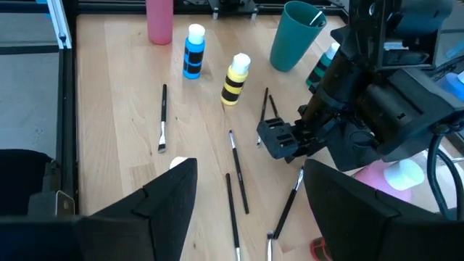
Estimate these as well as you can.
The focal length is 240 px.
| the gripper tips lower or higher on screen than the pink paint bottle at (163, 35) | Lower |
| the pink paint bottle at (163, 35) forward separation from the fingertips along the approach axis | 0.412 metres |
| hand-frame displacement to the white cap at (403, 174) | Right: 0.160 metres, down: 0.068 metres, forward: 0.105 metres |
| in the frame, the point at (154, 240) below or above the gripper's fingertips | Below |
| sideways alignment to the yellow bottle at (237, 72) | Left: 0.001 metres |
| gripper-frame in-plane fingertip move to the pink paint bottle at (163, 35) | Left: 0.147 metres, up: 0.066 metres |
